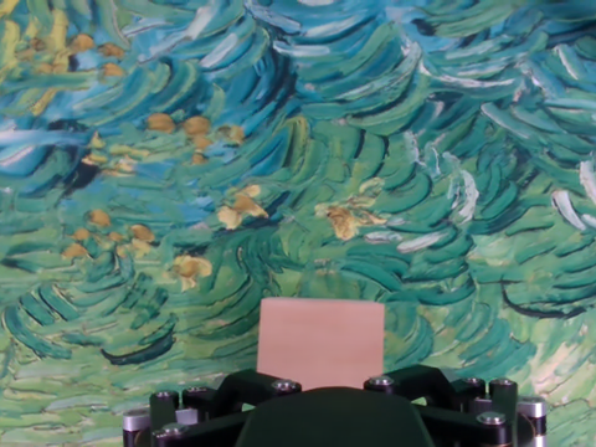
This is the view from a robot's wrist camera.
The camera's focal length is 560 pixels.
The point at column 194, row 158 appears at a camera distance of 342 mm.
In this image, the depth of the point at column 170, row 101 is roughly 346 mm.
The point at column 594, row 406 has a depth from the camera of 323 mm.
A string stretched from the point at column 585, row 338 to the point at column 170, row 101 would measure 288 mm.
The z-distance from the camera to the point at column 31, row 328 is 332 mm.
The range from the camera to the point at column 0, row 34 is 351 mm.
